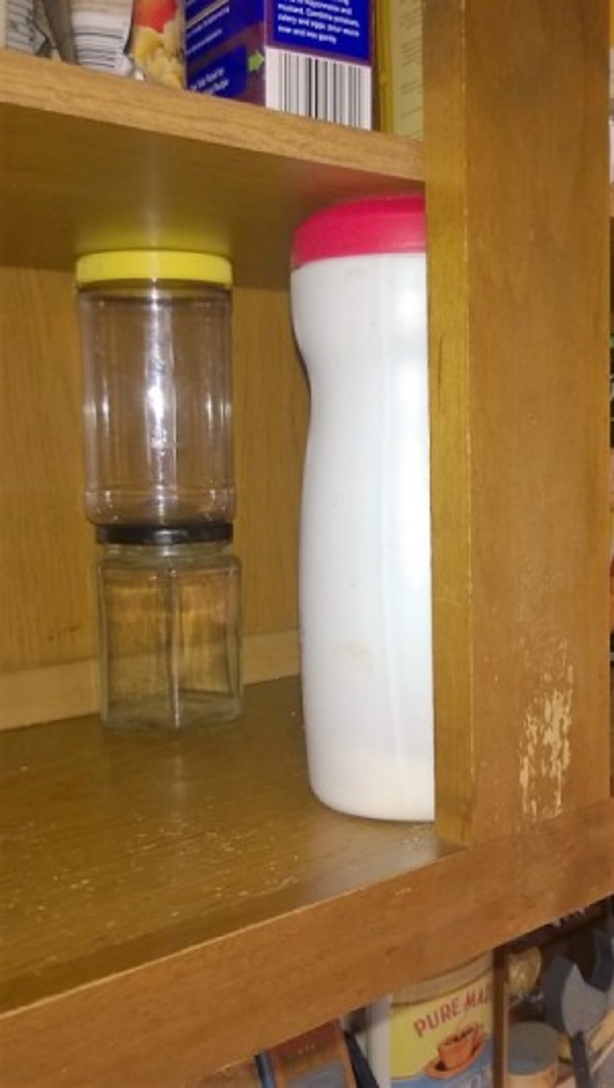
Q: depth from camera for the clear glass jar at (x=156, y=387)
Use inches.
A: Around 37.8 in.
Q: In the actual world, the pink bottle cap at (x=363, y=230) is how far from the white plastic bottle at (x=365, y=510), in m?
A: Approximately 0.112 m.
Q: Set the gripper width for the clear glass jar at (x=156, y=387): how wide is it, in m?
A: 0.076 m wide.
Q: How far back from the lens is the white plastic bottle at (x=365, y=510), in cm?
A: Roughly 74.5 cm.
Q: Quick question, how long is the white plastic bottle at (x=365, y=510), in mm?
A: close to 250 mm
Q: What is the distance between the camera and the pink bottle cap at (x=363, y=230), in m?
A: That's 0.733 m.
